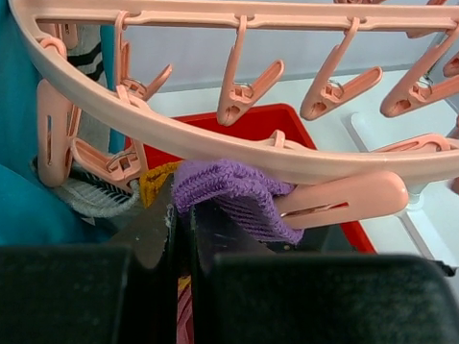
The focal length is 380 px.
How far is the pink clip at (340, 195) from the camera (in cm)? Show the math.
True span ≈ 1.5 cm
Edge pixels: (338, 179), (344, 221)
Span in the image = sqrt((344 - 338)^2 + (221 - 179)^2) = 42 px
Depth = focal length * true span / span in the image = 380 * 1.5 / 42 = 13.6 cm
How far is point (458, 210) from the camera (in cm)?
61.5
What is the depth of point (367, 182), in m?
0.128
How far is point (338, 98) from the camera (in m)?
0.241
